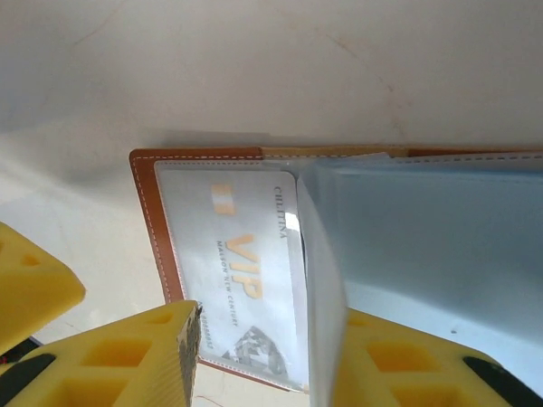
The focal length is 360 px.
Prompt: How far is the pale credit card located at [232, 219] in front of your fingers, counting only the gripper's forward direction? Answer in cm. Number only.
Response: 3.8

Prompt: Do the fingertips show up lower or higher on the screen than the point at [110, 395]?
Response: higher

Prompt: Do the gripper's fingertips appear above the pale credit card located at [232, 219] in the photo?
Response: no

